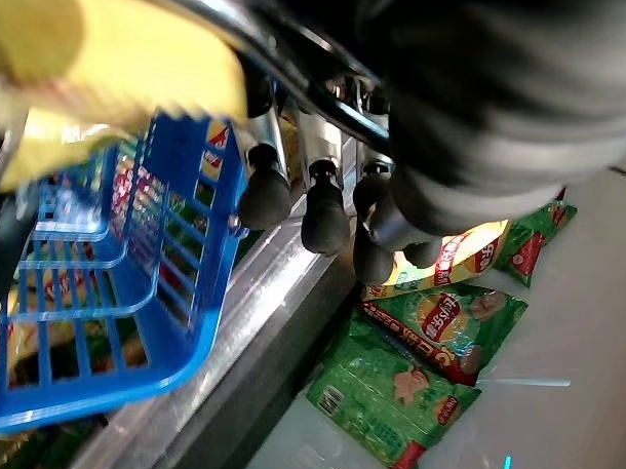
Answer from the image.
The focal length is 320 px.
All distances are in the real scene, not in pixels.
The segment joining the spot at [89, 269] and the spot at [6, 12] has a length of 277mm.
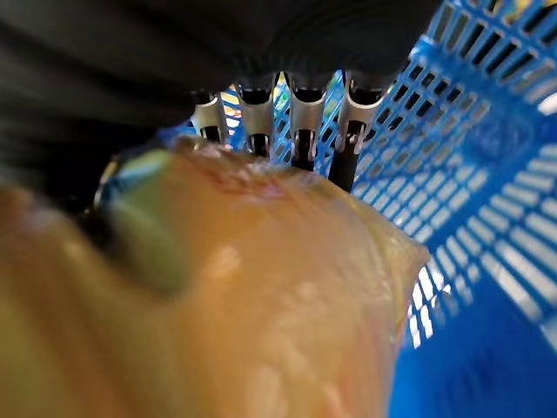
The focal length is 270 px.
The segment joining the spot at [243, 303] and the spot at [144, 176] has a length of 44mm.
